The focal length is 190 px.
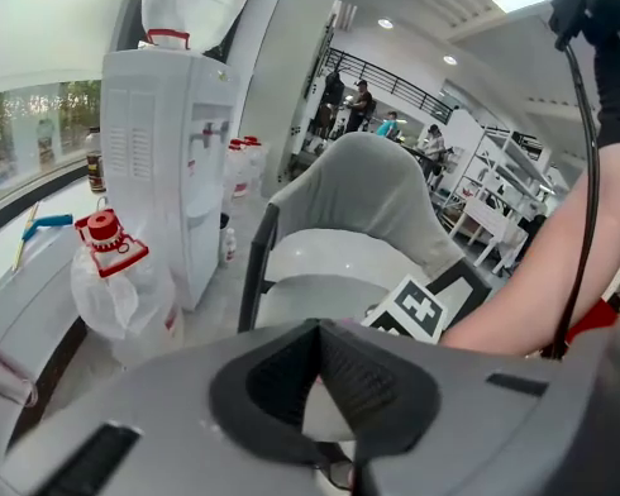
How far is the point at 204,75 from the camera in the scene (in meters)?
0.283

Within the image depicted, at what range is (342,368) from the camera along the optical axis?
0.291 feet

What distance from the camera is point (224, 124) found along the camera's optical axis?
48.4cm

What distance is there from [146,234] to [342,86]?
10.755 feet

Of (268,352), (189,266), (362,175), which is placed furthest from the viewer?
(189,266)

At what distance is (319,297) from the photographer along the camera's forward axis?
0.435 m

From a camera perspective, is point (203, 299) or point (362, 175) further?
point (203, 299)

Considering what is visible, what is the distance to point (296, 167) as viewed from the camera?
2.360m

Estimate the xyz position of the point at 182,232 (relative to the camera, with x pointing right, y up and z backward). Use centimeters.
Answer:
(-35.1, 3.8, -47.6)

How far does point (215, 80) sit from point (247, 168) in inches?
37.41

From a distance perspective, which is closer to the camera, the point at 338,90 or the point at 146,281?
the point at 146,281

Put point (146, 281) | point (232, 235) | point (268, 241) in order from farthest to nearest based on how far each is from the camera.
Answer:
1. point (232, 235)
2. point (146, 281)
3. point (268, 241)

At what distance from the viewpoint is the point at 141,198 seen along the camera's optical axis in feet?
1.323

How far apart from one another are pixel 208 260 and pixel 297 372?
2.559 ft

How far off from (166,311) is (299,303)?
0.363 meters

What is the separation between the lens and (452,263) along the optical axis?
1.402ft

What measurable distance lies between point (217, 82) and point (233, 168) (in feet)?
2.479

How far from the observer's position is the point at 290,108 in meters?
1.242

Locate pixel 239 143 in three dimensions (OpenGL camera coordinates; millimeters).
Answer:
(-473, 682, -1119)

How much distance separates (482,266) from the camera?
2.237 m

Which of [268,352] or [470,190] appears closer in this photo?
[268,352]

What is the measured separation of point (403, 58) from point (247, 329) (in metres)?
5.059

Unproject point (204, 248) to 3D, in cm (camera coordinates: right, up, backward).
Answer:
(-39.6, -0.8, -67.4)
